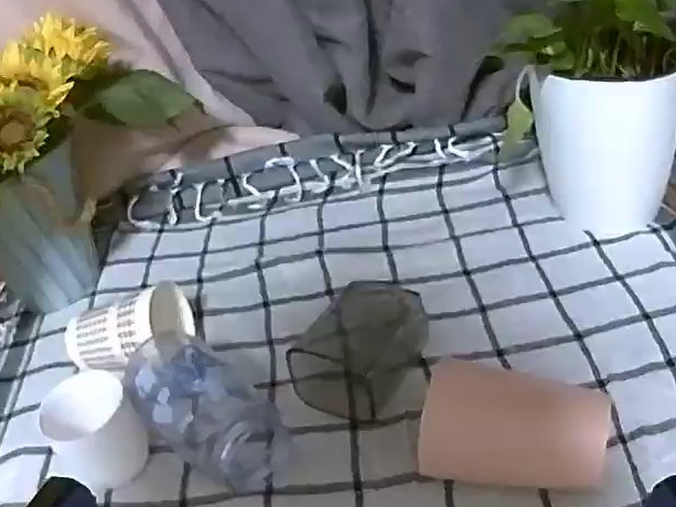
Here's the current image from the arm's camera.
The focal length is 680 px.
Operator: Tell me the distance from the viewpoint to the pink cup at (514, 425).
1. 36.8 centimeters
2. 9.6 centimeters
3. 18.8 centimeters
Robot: 1.
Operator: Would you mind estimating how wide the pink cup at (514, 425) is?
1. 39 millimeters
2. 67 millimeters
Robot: 2.
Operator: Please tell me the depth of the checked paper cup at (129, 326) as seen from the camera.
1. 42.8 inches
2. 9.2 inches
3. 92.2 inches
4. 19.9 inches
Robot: 4.
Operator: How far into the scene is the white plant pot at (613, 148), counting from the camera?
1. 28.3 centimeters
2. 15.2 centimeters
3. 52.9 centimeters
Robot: 3.
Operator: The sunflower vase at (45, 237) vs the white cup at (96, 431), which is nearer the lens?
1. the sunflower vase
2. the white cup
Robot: 2.
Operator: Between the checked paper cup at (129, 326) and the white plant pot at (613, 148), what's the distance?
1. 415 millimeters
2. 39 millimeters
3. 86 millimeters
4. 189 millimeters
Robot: 1.
